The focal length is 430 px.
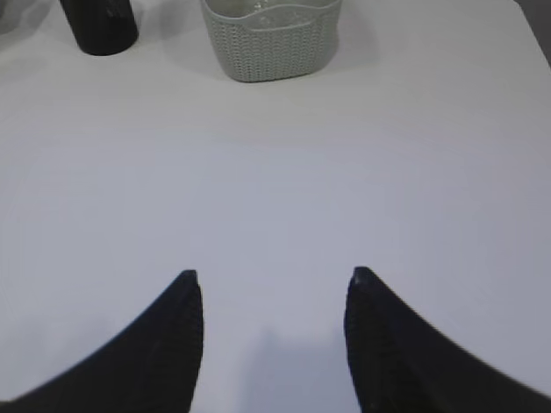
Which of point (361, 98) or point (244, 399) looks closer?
point (244, 399)

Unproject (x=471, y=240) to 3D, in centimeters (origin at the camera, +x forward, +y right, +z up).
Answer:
(37.6, 16.9, -2.9)

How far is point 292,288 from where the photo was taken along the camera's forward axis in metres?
0.35

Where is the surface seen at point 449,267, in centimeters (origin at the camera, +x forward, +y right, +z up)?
(36.1, 14.5, -5.1)

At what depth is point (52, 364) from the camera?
1.065ft

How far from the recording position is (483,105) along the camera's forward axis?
47.2 centimetres

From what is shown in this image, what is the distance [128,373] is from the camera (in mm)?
72

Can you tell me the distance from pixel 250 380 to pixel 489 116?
1.192 ft

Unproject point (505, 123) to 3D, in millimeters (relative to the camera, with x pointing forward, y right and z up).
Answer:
(455, 243, 88)

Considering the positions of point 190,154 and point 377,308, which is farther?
point 190,154

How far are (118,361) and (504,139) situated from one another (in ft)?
1.51

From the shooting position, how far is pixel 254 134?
0.46 metres

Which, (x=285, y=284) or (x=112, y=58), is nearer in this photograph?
(x=285, y=284)

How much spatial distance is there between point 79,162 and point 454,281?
37.0cm

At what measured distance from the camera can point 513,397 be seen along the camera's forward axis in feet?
0.21

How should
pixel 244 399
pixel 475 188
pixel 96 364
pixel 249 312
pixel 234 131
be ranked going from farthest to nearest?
pixel 234 131 → pixel 475 188 → pixel 249 312 → pixel 244 399 → pixel 96 364

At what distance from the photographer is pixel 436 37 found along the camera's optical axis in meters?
0.55

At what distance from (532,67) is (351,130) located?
0.792 ft

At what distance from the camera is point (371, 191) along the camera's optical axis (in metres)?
0.41

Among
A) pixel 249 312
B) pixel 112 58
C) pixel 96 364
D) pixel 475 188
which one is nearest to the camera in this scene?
pixel 96 364

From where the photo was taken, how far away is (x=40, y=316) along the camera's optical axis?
346mm

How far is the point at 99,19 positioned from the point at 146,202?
0.26 m

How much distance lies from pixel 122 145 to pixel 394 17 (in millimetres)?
392
